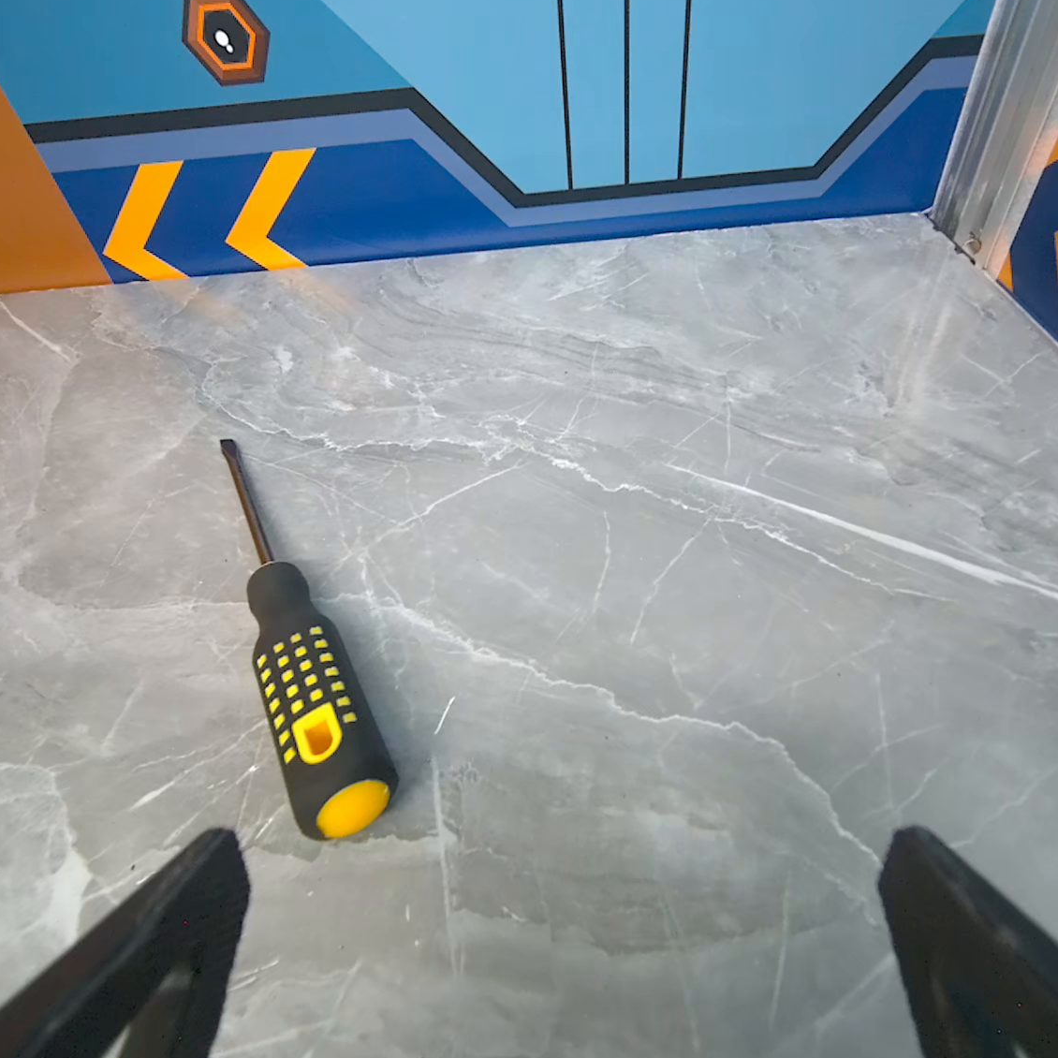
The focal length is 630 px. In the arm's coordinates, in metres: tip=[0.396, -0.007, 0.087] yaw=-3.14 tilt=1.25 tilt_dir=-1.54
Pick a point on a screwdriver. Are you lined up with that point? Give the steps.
Screwdriver: at (329, 745)
Where the gripper would land if it went straight down: (591, 977)
Error right in the picture ≈ -0.065 m
Error up in the picture ≈ 0.042 m
Picture right, in the arm's axes = (cos(yaw), sin(yaw)) = (cos(-3.14), sin(-3.14)) = (-1.000, -0.002)
Picture up, in the arm's axes = (-sin(yaw), cos(yaw)) = (0.002, -1.000)
Move = error right × picture right + error up × picture up = -0.065 × (-1.000, -0.002) + 0.042 × (0.002, -1.000) = (0.065, -0.042) m
Goal = tip + move = (0.396, -0.007) + (0.065, -0.042) = (0.461, -0.049) m
Distance to move = √(0.065² + (-0.042)²) = 0.077 m
Lined up (within 0.02 m)? 0.077 ≥ 0.02, so no
